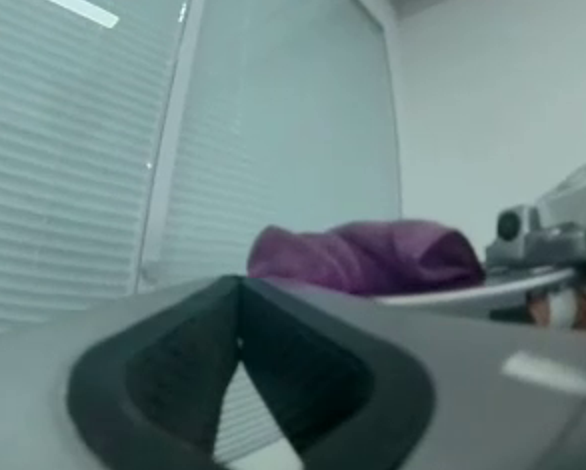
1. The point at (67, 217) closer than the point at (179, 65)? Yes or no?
yes
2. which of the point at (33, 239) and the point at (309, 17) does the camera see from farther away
the point at (309, 17)
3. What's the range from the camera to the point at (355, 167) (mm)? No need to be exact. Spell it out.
one thousand fifty millimetres
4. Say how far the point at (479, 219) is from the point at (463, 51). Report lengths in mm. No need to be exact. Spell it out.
eight hundred eighty-three millimetres
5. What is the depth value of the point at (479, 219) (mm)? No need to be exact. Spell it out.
one thousand two hundred sixty-five millimetres
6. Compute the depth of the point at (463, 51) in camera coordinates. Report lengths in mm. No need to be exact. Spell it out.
one thousand three hundred fifty-four millimetres
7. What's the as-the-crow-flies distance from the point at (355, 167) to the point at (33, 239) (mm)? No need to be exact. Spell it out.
nine hundred fifty millimetres
